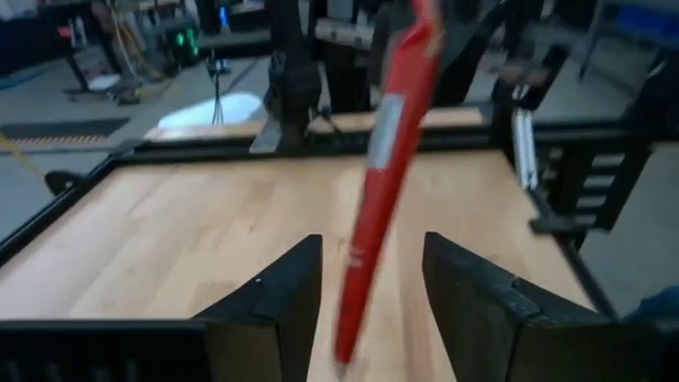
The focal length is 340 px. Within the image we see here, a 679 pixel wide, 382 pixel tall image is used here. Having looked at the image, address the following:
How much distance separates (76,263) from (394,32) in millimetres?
506

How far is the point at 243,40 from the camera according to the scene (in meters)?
0.91

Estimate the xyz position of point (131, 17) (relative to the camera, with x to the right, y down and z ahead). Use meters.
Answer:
(-2.604, -2.179, 4.189)

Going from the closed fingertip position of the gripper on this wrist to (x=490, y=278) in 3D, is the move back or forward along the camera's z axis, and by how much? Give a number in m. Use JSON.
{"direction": "back", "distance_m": 0.034}

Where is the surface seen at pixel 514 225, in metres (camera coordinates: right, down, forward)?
(0.223, 0.040, 0.443)

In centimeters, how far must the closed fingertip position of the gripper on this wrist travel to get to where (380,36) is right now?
17.5

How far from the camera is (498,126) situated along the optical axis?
57.6 cm

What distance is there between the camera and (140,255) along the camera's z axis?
46.6 cm

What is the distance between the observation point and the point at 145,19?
4.32 m

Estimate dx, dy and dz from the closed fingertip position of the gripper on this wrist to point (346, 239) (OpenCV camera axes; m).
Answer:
(-0.005, 0.040, 0.343)

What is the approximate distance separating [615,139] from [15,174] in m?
3.63

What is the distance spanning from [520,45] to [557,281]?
0.863 ft

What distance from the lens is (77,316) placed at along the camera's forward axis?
390 millimetres

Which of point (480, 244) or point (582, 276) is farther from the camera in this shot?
point (480, 244)

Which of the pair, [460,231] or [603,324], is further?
[460,231]

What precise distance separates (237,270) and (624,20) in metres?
3.74

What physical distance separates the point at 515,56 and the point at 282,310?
0.798 ft

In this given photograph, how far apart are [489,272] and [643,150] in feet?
2.23

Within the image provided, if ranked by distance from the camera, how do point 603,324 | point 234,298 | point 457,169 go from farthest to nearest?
point 457,169 > point 234,298 > point 603,324

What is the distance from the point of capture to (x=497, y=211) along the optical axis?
468 mm

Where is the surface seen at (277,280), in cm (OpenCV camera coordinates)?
(-1.4, 1.9, 7.4)

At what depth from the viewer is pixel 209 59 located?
98.6 cm

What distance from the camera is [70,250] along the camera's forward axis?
0.49 meters

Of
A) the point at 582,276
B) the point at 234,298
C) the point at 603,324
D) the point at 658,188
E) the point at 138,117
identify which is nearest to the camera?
the point at 603,324

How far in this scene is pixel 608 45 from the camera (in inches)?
147.14

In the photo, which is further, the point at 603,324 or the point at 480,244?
the point at 480,244

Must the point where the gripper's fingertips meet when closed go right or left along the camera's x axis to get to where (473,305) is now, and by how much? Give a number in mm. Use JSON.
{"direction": "right", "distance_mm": 18}
